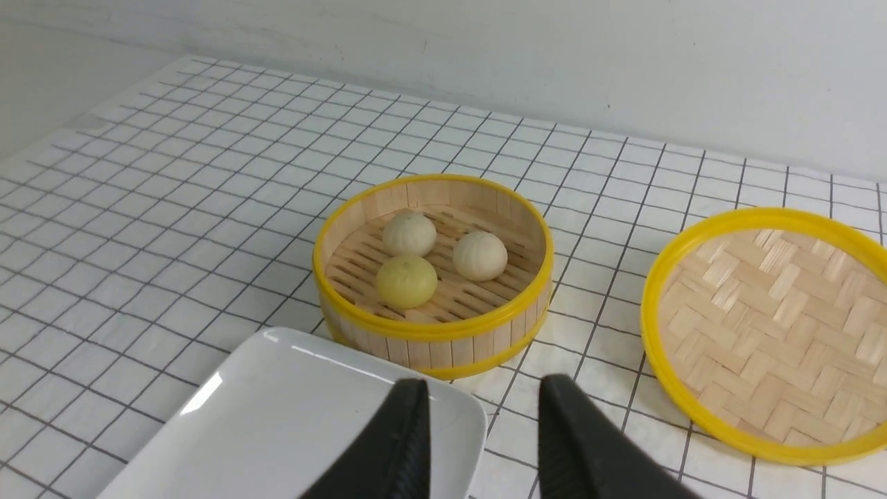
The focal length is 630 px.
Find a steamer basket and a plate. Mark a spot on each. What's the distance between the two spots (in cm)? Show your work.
Steamer basket: at (451, 338), depth ≈ 50.9 cm
Plate: at (281, 407), depth ≈ 52.3 cm
Gap in the image plane ≈ 15.3 cm
Depth gap = 52.3 − 50.9 = 1.4 cm
Total distance = √(gap in the image plane² + depth gap²) = √(15.3² + 1.4²) = 15.4 cm
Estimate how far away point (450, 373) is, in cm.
53.8
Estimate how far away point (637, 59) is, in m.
0.771
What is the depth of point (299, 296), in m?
0.631
